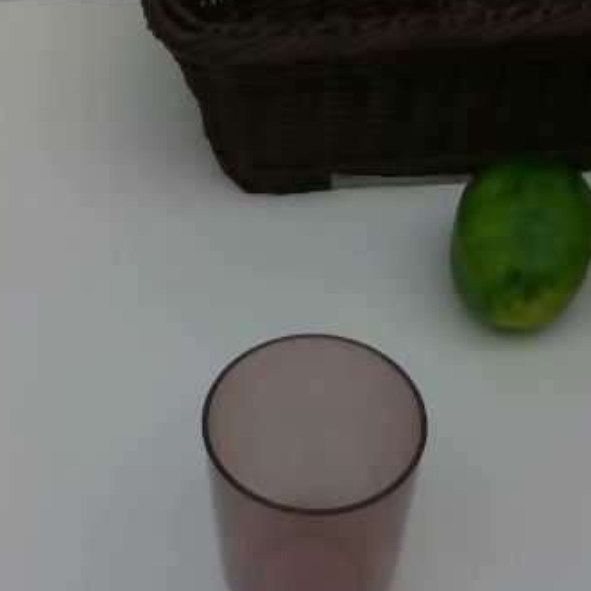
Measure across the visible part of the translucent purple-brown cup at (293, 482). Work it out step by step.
Real span ≈ 6.2 cm
Edges: (212, 482), (412, 482)
Span in pixels = 412 - 212 = 200 px
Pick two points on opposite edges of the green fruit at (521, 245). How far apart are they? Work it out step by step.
Real span ≈ 7.4 cm
Edges: (505, 328), (539, 158)
Span in pixels = √((539 - 505)² + (328 - 158)²) = 173 px
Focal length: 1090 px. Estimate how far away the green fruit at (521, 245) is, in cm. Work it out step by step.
Depth = focal length · real span / span in pixels = 1090 · 7.4 / 173 = 46.6 cm
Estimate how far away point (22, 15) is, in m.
0.638
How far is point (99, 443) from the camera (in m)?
0.458
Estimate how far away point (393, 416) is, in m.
0.360
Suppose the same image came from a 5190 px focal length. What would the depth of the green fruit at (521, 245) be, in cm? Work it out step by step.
Depth = focal length · real span / span in pixels = 5190 · 7.4 / 173 = 222.0 cm
